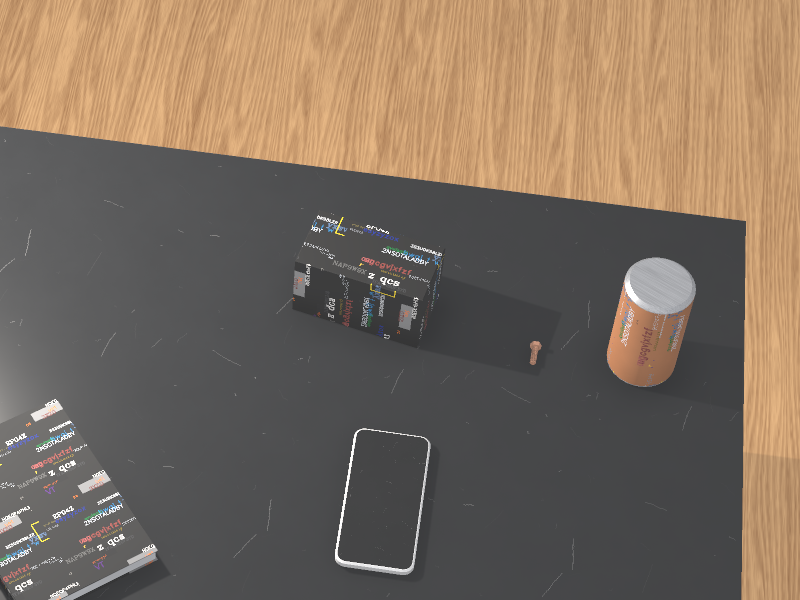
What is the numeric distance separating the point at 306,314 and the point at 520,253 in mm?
228

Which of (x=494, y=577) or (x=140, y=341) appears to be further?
(x=140, y=341)

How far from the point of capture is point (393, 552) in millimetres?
2023

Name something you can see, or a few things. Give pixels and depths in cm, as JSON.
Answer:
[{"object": "can", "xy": [650, 321], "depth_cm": 208.3}, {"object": "box", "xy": [367, 278], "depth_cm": 212.7}]

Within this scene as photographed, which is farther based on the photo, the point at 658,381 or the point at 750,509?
the point at 750,509

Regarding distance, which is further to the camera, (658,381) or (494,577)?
(658,381)

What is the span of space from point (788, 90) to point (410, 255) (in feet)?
4.91

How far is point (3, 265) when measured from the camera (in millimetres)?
2200

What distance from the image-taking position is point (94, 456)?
2.05 meters

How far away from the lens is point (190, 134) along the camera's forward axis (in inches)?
131.92

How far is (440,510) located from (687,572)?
0.23m

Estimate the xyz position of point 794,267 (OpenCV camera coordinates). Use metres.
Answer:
(0.569, -0.047, 3.279)

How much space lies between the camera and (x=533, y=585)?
6.636 ft

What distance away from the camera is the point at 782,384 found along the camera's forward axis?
3.15m

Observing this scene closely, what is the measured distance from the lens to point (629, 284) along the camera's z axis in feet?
6.84

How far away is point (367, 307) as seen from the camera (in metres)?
2.15

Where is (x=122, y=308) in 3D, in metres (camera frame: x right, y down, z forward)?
(-0.266, 0.008, 2.178)

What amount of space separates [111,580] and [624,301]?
53.1cm
